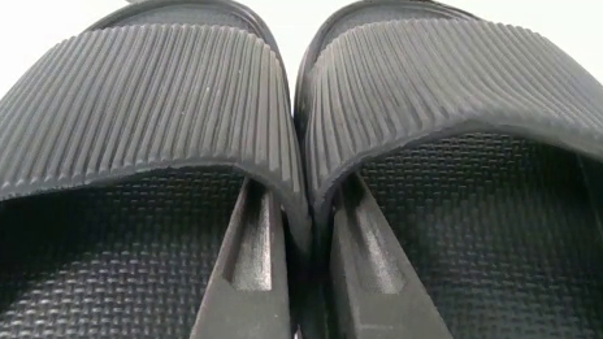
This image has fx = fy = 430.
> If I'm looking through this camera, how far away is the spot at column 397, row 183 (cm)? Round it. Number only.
12
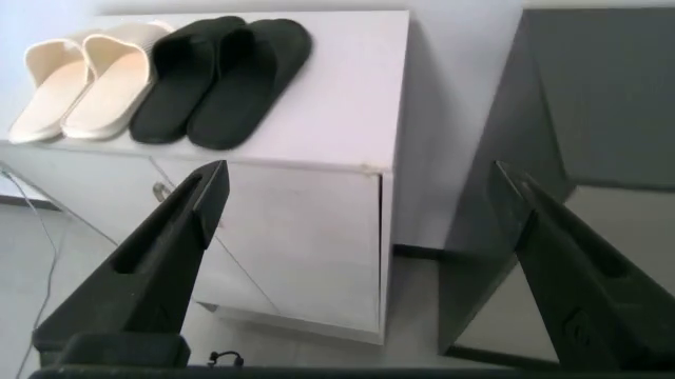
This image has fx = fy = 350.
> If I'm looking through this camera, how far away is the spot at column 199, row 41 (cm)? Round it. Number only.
39
